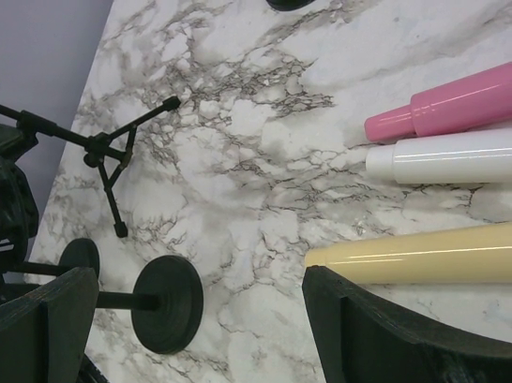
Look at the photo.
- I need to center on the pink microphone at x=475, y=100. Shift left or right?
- right
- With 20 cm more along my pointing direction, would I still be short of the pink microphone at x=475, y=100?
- no
